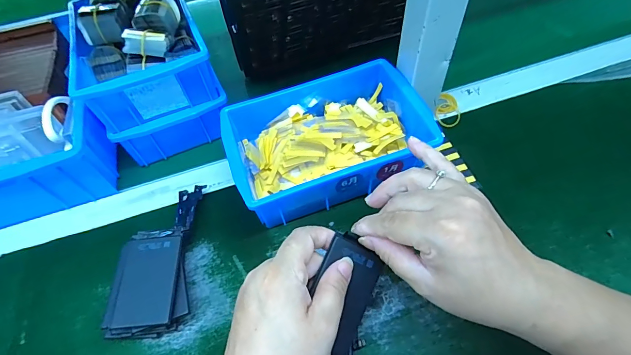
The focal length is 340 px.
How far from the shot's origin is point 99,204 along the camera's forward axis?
389 mm

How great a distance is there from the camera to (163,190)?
1.294 feet

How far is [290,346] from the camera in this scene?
0.620 feet

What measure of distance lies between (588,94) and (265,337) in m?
0.471

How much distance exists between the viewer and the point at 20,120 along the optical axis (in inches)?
15.39

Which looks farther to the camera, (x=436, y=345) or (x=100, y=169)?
(x=100, y=169)

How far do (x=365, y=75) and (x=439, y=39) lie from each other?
0.101 meters

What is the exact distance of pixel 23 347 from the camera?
0.306 meters

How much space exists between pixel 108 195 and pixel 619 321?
46.0 cm

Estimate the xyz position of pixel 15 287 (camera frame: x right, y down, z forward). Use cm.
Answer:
(-29.3, 10.8, 33.6)

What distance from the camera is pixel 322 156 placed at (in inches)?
14.39

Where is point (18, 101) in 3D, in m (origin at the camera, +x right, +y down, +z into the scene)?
(-0.335, -0.086, 0.388)

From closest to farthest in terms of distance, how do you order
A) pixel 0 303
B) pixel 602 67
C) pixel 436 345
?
pixel 436 345 < pixel 0 303 < pixel 602 67

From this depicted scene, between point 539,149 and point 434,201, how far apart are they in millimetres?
271

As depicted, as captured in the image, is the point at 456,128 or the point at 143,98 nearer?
the point at 143,98

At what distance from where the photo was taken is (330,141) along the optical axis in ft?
1.216

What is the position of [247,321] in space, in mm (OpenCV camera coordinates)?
(-40, 84, 200)

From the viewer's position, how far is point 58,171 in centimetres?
34.3

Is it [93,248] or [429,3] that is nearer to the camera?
[429,3]

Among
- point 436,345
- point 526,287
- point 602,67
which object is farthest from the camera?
point 602,67

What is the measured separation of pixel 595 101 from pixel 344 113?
0.310 m

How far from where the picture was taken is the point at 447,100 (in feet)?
1.424

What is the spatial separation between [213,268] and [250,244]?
4.2 cm
